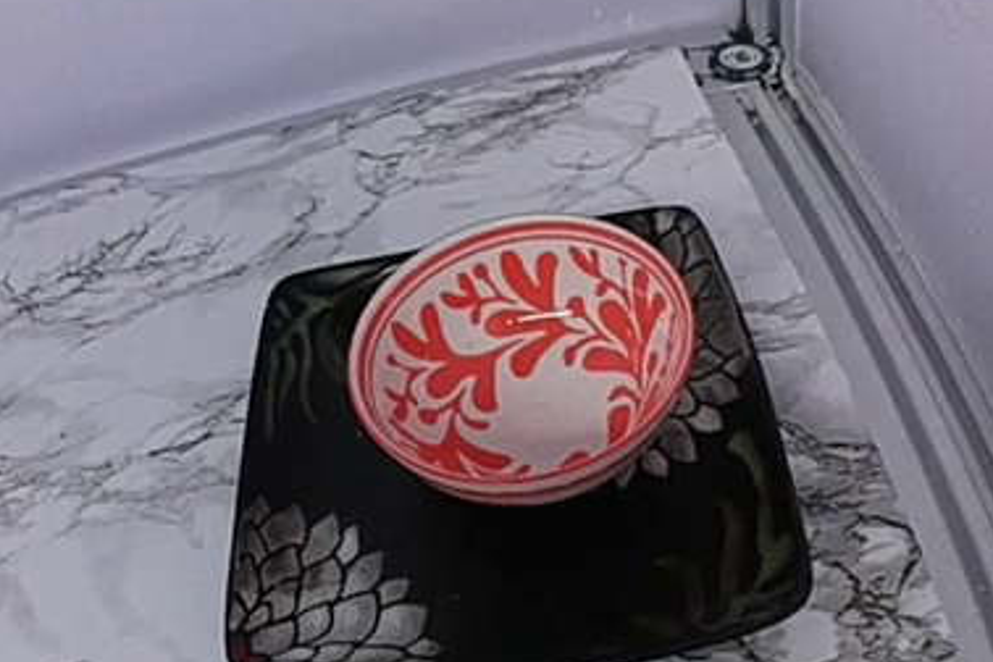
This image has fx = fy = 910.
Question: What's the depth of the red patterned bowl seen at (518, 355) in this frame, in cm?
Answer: 33.7 centimetres

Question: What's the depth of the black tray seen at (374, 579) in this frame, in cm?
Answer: 30.5 centimetres

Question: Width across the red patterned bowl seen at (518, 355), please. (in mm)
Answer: 112 millimetres

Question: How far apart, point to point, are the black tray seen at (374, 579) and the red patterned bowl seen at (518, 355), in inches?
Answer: 3.9 inches

